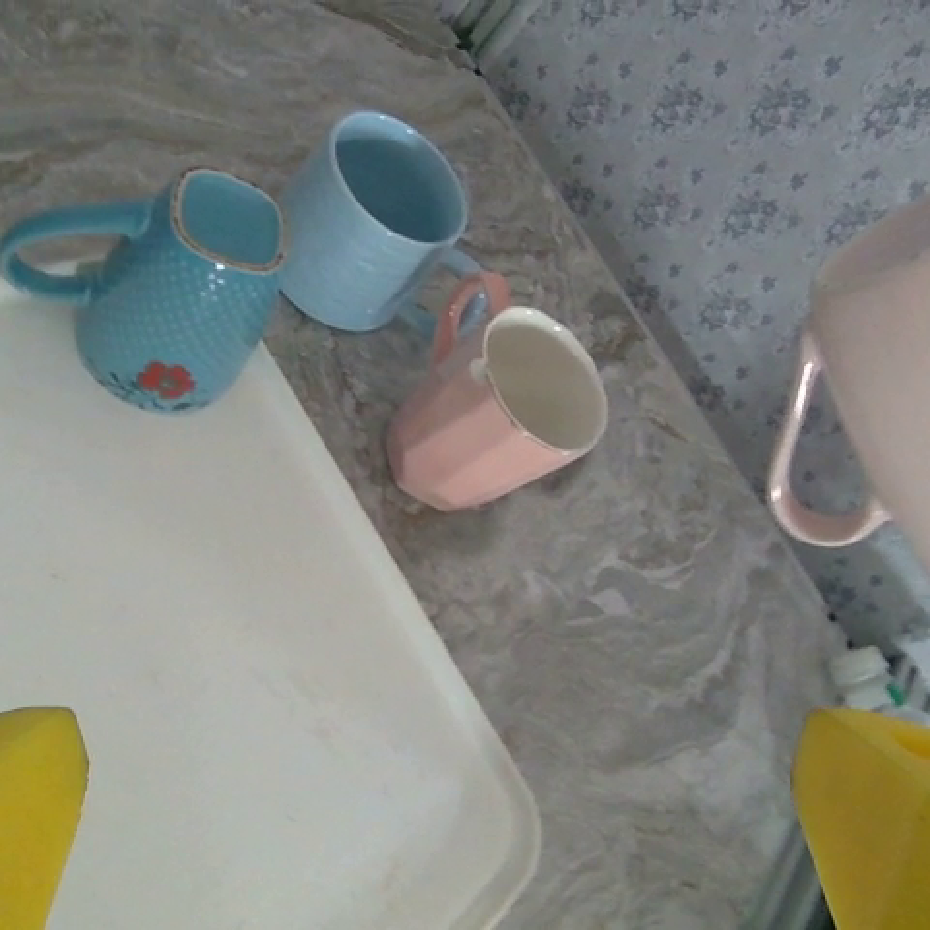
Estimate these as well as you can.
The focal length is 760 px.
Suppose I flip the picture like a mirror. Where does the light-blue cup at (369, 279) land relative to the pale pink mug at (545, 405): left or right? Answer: right
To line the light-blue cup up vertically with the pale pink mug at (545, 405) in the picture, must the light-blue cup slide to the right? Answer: yes
